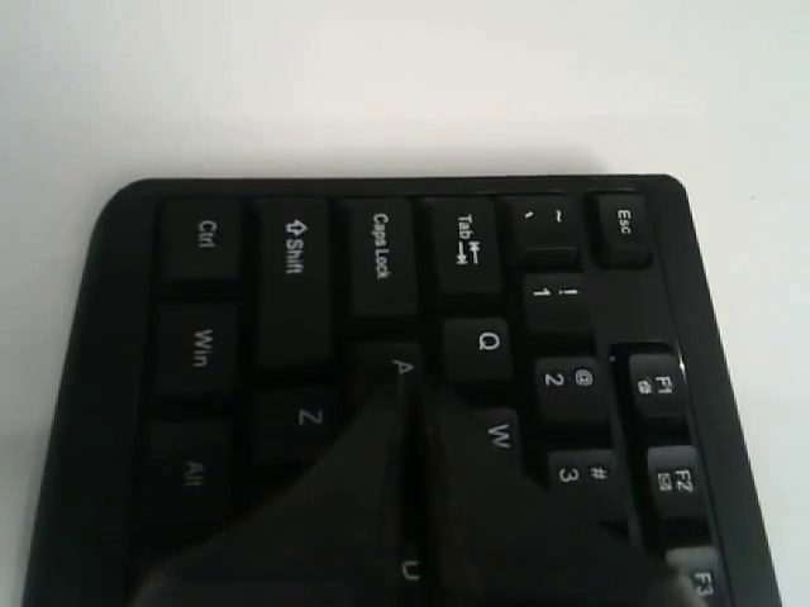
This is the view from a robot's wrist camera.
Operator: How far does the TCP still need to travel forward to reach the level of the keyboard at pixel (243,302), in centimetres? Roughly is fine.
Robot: 2
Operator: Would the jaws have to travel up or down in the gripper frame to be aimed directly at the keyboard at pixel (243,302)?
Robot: up
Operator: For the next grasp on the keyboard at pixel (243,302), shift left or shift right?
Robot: left
